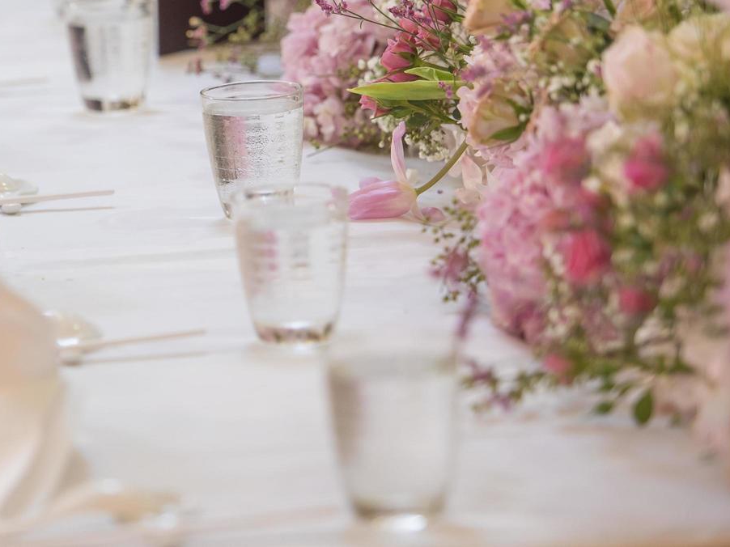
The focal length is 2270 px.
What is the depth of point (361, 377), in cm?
110.6
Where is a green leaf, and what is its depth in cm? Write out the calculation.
Location: (403, 91)
Endpoints: (350, 91), (444, 92)
Size in the image = √((444 - 350)² + (92 - 91)²) = 94 px
True size ≈ 6.2 cm
Distance from the camera = focal length · true size / size in the image = 2270 · 6.2 / 94 = 149.7 cm
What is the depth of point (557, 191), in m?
1.22
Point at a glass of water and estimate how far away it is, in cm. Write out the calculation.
Location: (393, 428)
Endpoints: (381, 338), (405, 528)
Size in the image = √((405 - 381)² + (528 - 338)²) = 192 px
True size ≈ 9.4 cm
Distance from the camera = focal length · true size / size in the image = 2270 · 9.4 / 192 = 111.1 cm
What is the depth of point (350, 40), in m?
1.68
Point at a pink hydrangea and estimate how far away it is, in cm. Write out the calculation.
Location: (540, 222)
Endpoints: (513, 333), (568, 108)
Size in the image = √((568 - 513)² + (333 - 108)²) = 232 px
True size ≈ 12.8 cm
Distance from the camera = focal length · true size / size in the image = 2270 · 12.8 / 232 = 125.2 cm
